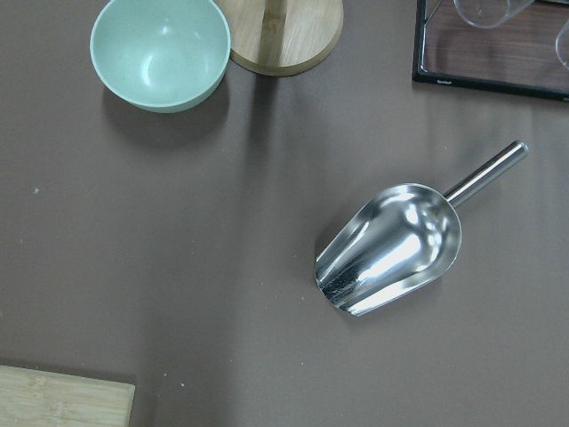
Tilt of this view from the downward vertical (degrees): 10 degrees
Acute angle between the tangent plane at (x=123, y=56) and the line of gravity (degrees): 37 degrees
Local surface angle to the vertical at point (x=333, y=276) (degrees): 70 degrees
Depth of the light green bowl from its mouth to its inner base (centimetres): 4.7 cm
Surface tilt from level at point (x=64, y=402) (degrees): 1 degree
